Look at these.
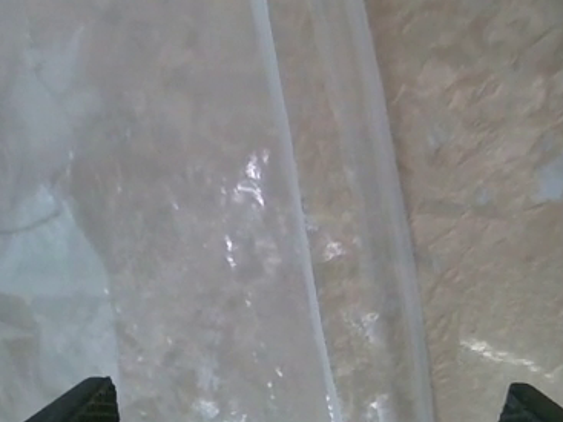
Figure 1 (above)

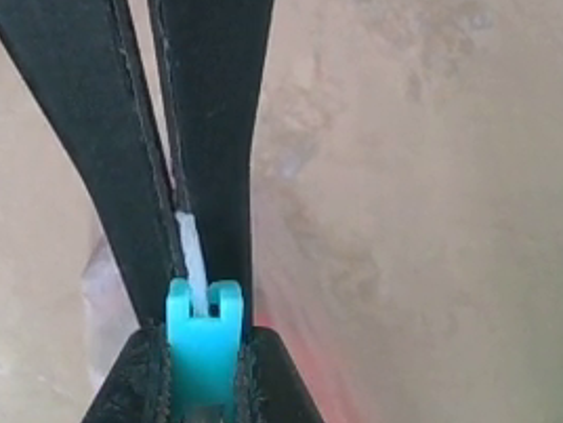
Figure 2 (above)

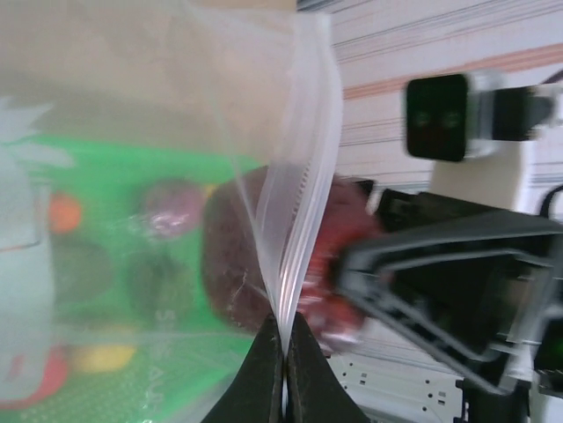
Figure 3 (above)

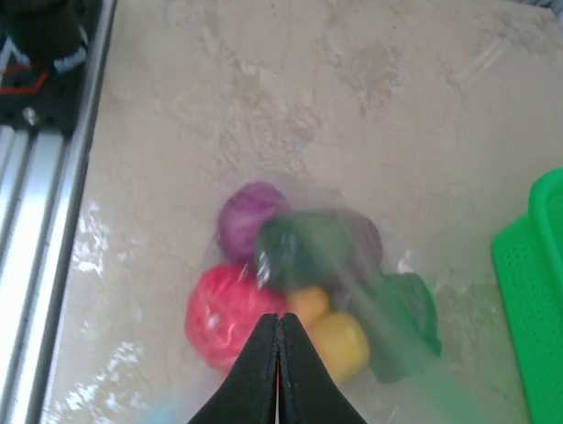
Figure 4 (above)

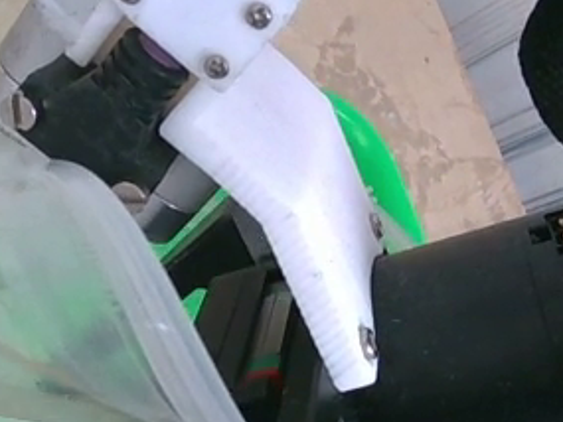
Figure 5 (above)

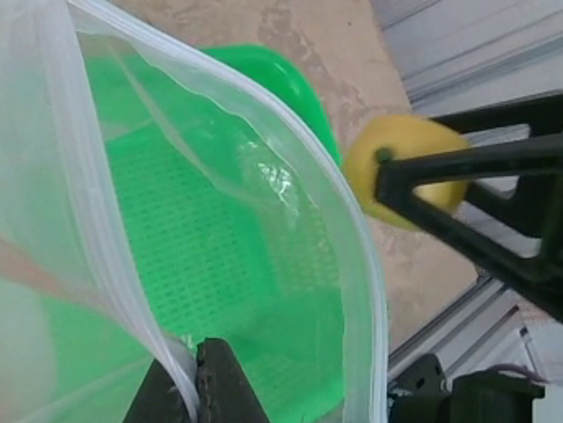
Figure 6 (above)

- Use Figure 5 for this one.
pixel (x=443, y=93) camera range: 0.760m.
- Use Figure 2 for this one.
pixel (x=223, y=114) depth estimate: 0.099m.
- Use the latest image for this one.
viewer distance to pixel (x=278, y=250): 0.554m.
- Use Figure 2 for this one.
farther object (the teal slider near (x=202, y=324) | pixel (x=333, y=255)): Pixel (x=333, y=255).
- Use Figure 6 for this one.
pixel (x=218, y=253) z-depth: 0.541m.
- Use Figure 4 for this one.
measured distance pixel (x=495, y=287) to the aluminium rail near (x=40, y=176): 0.476m.
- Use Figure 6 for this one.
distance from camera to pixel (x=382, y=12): 0.870m.
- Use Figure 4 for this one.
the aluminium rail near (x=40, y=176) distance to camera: 0.326m.
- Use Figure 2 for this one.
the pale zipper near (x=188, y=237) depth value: 0.100m.
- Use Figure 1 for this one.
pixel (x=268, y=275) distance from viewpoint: 0.173m.
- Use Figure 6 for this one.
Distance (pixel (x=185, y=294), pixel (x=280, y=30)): 0.311m.
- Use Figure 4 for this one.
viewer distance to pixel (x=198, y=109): 0.393m.
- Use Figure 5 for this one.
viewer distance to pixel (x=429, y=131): 0.726m.
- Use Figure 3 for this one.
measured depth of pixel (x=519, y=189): 0.160m.
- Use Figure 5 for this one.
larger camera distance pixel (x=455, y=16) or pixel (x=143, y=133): Pixel (x=455, y=16).
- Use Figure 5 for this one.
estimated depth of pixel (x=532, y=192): 0.849m.
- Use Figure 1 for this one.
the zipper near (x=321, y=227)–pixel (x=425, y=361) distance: 0.042m.
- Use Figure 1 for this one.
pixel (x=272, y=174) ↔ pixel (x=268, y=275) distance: 0.029m.
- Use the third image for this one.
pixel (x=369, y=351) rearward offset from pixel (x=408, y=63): 0.123m.
